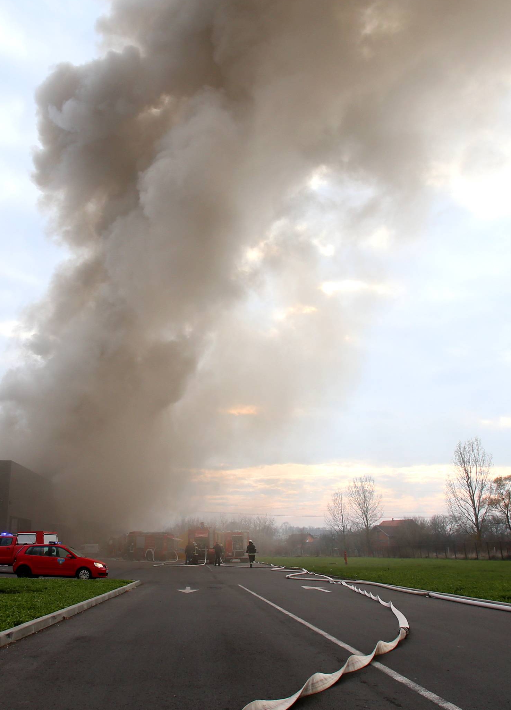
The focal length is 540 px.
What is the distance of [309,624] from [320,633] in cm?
92

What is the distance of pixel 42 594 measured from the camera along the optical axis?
12.7 m

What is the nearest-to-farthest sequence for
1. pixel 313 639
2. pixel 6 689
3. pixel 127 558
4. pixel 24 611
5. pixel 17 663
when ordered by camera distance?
pixel 6 689 < pixel 17 663 < pixel 313 639 < pixel 24 611 < pixel 127 558

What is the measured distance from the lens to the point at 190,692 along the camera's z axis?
480cm

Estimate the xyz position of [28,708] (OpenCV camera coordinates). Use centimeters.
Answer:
(-176, 275, 446)

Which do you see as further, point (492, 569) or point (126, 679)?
point (492, 569)

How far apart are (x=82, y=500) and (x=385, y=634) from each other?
1882 inches

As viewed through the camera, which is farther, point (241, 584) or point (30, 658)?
point (241, 584)

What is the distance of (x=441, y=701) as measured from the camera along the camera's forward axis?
14.4ft

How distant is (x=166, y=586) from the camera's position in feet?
55.7

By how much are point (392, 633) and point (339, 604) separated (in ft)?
13.0

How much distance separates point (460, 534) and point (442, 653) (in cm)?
6601

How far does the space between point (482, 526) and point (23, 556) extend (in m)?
44.5

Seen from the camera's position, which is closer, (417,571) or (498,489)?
(417,571)

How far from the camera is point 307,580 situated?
19.4 meters

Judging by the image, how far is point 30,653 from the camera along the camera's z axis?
21.6 feet

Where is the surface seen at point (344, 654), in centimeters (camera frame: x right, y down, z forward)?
(99, 330, 611)

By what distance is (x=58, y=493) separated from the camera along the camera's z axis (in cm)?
4970

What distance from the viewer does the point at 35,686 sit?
16.8ft

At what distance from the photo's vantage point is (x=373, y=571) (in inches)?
964

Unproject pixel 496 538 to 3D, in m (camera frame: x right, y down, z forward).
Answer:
(26.20, 19.84, 58.63)

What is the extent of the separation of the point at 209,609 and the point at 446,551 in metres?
53.5

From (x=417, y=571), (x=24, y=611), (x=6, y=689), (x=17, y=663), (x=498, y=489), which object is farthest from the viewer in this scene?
(x=498, y=489)
